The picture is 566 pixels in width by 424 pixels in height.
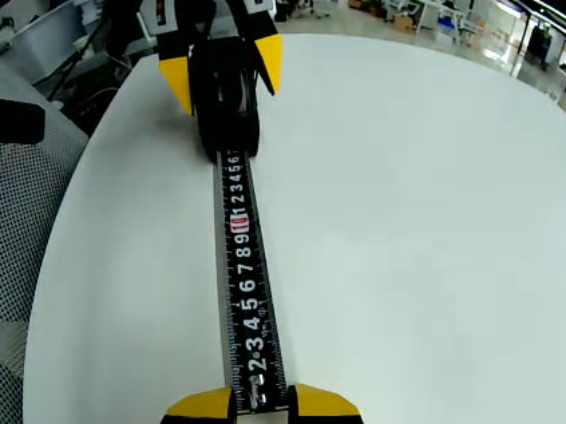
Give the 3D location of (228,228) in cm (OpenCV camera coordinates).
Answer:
(-3.2, 0.9, 16.2)

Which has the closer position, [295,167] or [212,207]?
[212,207]

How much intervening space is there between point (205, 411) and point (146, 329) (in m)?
0.07

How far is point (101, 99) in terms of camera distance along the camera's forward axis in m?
0.66

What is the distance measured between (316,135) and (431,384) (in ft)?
0.66

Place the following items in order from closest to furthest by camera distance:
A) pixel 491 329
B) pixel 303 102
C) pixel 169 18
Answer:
pixel 491 329
pixel 169 18
pixel 303 102

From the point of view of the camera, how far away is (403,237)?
174mm

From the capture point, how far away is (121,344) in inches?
4.80

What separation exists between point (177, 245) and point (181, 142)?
104 millimetres

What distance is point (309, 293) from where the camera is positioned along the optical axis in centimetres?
14.8

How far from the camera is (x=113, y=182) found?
7.69 inches

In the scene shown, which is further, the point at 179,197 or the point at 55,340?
the point at 179,197

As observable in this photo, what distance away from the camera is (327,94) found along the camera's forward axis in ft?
0.93

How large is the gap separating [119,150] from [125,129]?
3.6 centimetres

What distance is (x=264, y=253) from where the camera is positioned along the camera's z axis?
15.3 centimetres

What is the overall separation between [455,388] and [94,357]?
204mm

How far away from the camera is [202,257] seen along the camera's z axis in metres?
0.16

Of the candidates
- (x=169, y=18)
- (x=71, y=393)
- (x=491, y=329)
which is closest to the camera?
(x=71, y=393)

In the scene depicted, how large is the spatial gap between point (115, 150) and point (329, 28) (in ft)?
10.30

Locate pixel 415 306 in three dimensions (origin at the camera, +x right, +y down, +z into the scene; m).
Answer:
(0.078, 0.052, 0.144)

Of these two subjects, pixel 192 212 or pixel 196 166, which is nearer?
pixel 192 212

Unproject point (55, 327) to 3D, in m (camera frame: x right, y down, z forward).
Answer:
(-0.140, 0.067, 0.122)

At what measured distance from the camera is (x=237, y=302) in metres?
0.13
